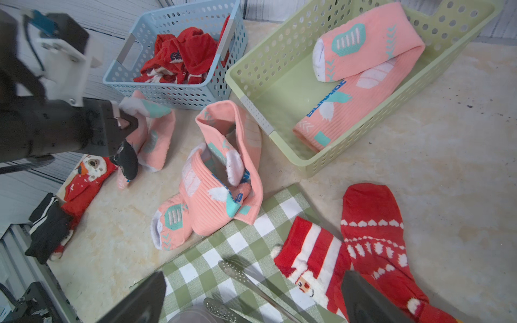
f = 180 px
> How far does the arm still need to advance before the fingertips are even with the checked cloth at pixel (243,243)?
The forward offset of the checked cloth at pixel (243,243) from the gripper's fingertips along the gripper's pointing direction is 137 millimeters.
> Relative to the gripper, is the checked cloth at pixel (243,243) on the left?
Yes.
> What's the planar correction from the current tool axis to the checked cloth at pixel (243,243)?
The in-plane displacement from the gripper axis to the checked cloth at pixel (243,243) amounts to 19 millimeters left and 125 millimeters down.
